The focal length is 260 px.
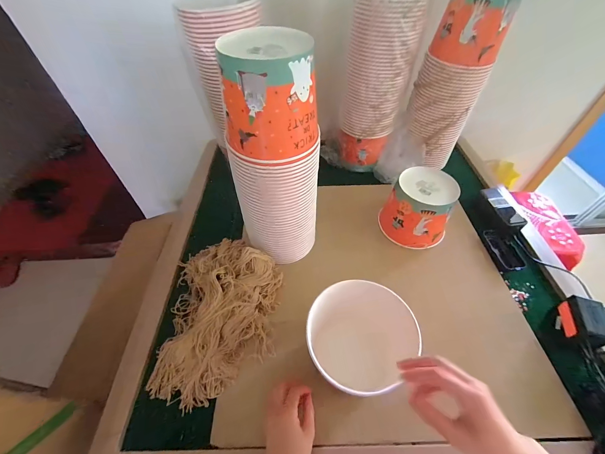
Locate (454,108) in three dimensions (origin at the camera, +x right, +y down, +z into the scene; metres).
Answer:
(0.389, -0.303, 0.676)

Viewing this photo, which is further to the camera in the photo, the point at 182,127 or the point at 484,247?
the point at 182,127

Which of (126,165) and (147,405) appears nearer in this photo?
(147,405)

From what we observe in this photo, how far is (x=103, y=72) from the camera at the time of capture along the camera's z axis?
37.19 inches

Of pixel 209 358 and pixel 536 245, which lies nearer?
pixel 209 358

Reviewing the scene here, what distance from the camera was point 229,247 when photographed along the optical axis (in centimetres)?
59.6

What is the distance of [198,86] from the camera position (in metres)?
0.602

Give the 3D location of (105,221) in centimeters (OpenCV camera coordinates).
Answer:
(-85.9, -2.3, 115.1)

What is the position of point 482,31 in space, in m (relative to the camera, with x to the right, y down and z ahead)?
(0.387, -0.419, 0.566)

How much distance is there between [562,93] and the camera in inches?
41.94

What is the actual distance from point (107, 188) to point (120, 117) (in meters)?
0.307

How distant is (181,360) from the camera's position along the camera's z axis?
0.455 metres

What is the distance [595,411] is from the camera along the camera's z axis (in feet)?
1.350

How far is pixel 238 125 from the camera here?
0.377 meters

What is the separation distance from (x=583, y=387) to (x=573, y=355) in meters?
0.049

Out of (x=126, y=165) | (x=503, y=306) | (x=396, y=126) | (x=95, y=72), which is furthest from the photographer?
(x=126, y=165)

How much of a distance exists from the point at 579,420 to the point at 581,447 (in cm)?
3.6

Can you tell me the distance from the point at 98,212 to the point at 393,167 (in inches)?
46.92

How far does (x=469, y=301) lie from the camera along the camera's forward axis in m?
0.580

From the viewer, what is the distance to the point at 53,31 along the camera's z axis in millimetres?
784

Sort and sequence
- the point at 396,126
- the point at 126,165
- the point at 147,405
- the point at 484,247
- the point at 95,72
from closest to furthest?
the point at 147,405
the point at 484,247
the point at 396,126
the point at 95,72
the point at 126,165

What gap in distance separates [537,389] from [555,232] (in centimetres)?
64.9

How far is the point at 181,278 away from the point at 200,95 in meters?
0.429
